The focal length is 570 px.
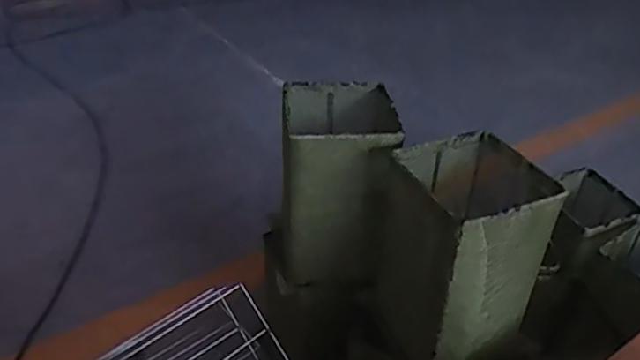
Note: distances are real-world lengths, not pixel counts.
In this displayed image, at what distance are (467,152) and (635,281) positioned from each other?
0.45 metres

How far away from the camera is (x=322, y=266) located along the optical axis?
0.81 metres

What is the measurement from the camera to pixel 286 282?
0.84 metres

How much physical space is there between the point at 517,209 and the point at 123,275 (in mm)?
967

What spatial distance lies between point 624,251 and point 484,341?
0.44 metres

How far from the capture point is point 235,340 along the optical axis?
86.7 cm

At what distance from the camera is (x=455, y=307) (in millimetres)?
629

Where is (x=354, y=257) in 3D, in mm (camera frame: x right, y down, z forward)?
(48, 106, 788)

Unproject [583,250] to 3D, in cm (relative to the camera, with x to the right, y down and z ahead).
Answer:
(44.2, 11.8, 96.4)

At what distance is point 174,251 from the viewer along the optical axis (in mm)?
1325

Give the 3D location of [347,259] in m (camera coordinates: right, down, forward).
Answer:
(0.038, 0.110, 0.794)

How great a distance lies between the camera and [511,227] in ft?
1.93

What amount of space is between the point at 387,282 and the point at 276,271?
0.17 meters

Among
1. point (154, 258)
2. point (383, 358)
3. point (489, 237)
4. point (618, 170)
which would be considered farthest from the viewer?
point (618, 170)

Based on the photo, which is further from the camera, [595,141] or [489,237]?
[595,141]

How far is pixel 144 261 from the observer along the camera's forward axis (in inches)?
51.39

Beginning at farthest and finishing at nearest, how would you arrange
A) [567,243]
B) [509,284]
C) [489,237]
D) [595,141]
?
1. [595,141]
2. [567,243]
3. [509,284]
4. [489,237]

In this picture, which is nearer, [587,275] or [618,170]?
[587,275]

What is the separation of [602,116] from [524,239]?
1375 millimetres

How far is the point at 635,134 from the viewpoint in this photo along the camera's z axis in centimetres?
164.0

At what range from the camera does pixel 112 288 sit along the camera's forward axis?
1.28 metres

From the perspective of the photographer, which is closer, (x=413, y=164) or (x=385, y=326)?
(x=413, y=164)

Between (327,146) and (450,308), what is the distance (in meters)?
0.23
